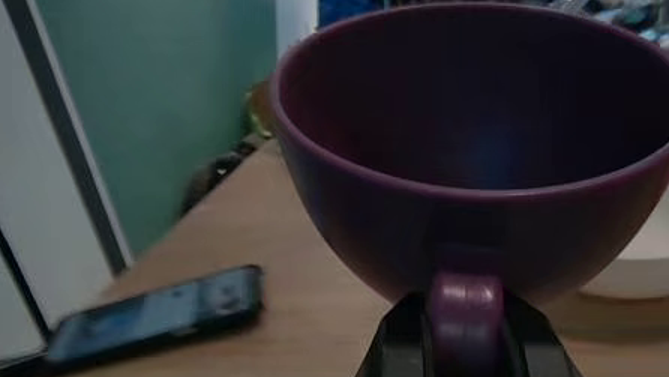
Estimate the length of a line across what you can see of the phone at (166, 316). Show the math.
Physical span: about 15.3 cm
Endpoints: (48, 349), (260, 291)
Span in the image = sqrt((260 - 48)^2 + (349 - 291)^2) = 220 px
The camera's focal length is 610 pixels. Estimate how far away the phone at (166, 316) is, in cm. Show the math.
Distance from the camera = focal length * physical span / span in the image = 610 * 15.3 / 220 = 42.4 cm
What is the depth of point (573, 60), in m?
0.155
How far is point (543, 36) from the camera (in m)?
0.158
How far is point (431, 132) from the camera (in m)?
0.176
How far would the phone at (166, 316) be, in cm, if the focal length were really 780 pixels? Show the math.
Distance from the camera = focal length * physical span / span in the image = 780 * 15.3 / 220 = 54.2 cm
